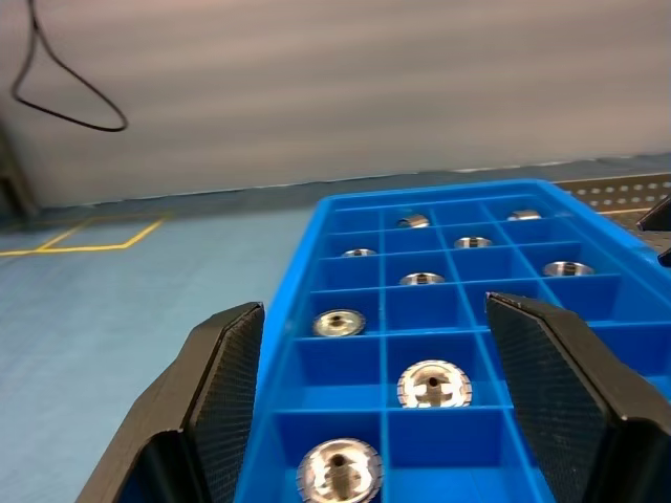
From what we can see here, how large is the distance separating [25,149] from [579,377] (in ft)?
3.475

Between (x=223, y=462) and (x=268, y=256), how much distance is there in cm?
45.2

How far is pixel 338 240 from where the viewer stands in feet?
1.317

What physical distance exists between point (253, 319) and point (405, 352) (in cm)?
16.3

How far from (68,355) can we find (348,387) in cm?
26.6

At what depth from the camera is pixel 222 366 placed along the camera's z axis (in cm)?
7.5

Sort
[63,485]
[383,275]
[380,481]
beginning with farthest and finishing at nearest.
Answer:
[383,275], [63,485], [380,481]

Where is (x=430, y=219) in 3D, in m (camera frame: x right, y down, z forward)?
(0.102, -0.037, 0.448)

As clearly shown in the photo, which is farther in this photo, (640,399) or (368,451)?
(368,451)

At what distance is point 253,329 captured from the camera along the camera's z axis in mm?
95

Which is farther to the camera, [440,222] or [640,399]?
[440,222]

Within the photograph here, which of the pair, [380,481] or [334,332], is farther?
[334,332]

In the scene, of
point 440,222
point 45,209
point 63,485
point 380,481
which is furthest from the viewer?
point 45,209

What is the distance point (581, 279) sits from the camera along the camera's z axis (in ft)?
0.898

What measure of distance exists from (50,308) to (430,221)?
0.420m

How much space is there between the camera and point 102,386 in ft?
1.049

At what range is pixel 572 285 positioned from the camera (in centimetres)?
27.6

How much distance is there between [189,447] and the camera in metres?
0.061

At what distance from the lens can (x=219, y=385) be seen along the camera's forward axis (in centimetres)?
7.2

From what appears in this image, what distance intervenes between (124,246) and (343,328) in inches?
17.68

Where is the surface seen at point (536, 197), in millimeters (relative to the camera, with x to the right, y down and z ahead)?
(198, -56, 406)

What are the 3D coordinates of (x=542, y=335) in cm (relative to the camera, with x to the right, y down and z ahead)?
(3.8, 1.5, 7.7)

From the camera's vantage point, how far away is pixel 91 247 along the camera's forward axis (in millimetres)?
609
